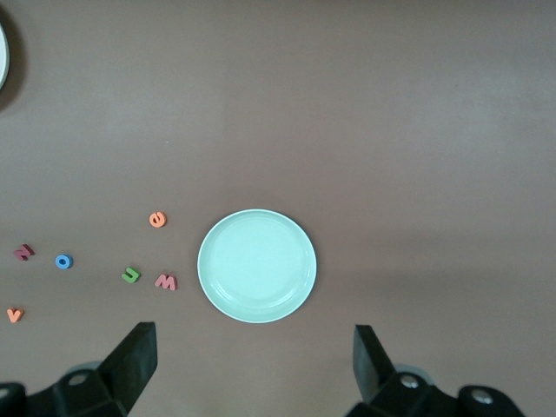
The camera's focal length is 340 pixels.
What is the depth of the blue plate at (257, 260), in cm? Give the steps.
Physical size: about 19.8 cm
Edges: (198, 266), (315, 266)
Size in pixels = 315 - 198 = 117 px
Depth = focal length * physical size / size in pixels = 340 * 19.8 / 117 = 57.5 cm
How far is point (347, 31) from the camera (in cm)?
52.7
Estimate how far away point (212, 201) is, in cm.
57.1
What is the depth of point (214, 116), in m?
0.549
